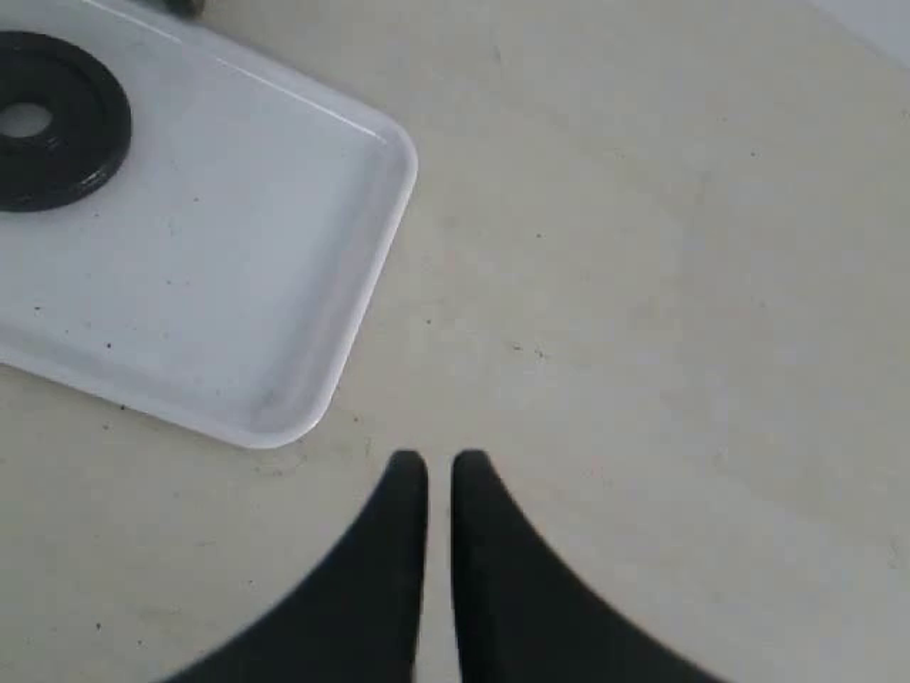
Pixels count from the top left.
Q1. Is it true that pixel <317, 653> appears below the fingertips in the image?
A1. Yes.

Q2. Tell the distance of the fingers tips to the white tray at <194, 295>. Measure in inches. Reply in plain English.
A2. About 9.9 in from the white tray at <194, 295>.

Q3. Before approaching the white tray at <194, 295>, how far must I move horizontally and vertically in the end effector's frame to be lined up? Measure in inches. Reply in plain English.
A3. The gripper should go 4.8 in left and 1.5 in down.

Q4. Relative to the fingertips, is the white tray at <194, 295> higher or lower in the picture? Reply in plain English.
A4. The white tray at <194, 295> is higher in the picture.

